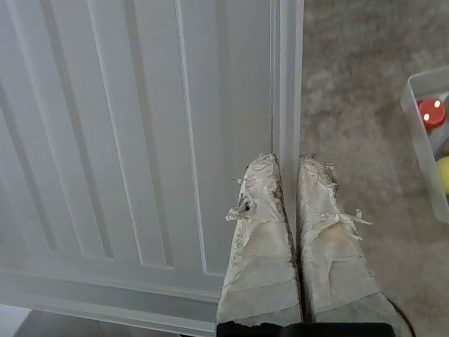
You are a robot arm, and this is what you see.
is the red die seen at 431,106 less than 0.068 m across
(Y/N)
Y

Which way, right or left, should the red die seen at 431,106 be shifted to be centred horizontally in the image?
Left

